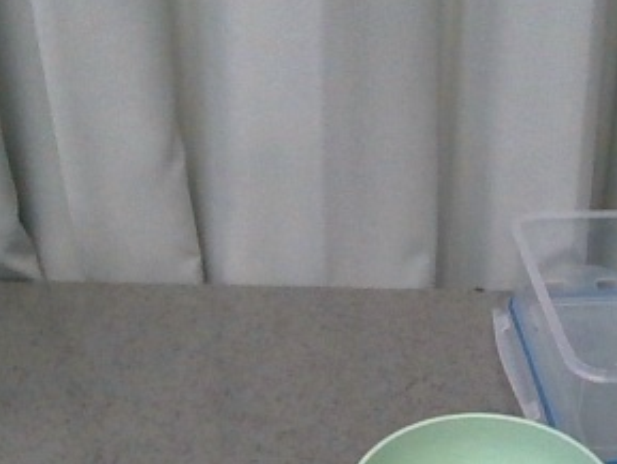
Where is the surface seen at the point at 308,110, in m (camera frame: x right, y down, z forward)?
(0.001, -0.088, 0.637)

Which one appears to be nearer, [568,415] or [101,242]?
[568,415]

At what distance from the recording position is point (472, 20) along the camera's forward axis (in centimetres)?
61.5

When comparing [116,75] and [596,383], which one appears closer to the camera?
[596,383]

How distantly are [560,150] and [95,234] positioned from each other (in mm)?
370

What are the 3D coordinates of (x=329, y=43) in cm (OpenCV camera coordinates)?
(1.6, -13.0, 60.7)

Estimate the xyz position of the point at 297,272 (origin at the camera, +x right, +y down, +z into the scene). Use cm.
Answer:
(-0.8, 3.4, 70.8)

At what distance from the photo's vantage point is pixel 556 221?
2.150 feet

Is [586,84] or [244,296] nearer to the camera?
[586,84]

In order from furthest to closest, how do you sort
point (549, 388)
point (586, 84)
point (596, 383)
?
point (586, 84) > point (549, 388) > point (596, 383)

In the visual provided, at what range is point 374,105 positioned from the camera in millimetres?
632

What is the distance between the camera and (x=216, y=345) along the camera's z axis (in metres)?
0.64

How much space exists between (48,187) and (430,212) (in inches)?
11.97

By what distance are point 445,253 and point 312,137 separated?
0.490 ft

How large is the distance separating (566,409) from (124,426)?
281mm

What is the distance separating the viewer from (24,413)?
58.1 cm

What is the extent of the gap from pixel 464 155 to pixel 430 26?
0.10 m

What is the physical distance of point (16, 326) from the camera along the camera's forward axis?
2.256 ft

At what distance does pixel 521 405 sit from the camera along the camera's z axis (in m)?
0.53

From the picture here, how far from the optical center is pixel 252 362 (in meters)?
0.61

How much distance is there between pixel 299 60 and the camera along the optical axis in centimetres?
62.0

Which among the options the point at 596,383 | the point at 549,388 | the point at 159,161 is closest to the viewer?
the point at 596,383

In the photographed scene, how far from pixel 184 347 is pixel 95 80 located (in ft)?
0.66
